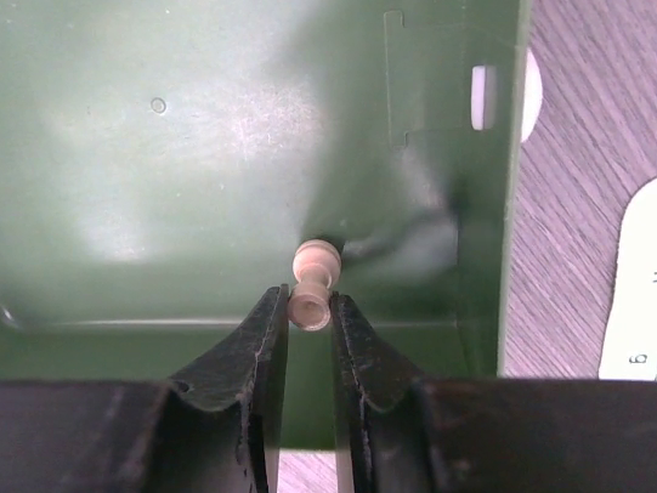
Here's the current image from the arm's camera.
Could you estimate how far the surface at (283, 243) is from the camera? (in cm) 17.2 centimeters
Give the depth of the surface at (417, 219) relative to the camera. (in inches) 6.4 inches
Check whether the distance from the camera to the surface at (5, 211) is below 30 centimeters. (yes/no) yes
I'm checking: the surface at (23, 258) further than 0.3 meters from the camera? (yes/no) no
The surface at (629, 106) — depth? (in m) 0.140 meters
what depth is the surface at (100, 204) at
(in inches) 6.7 inches
